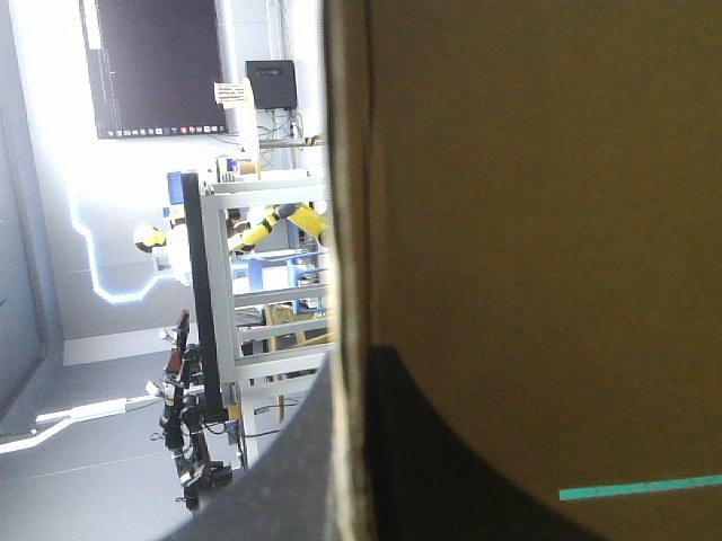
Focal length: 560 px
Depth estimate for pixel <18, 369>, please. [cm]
480.8

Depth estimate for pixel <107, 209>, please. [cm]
522.7

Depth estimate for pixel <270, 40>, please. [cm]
520.9

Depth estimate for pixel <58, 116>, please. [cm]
491.1

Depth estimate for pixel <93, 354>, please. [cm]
542.0

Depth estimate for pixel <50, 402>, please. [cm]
475.5

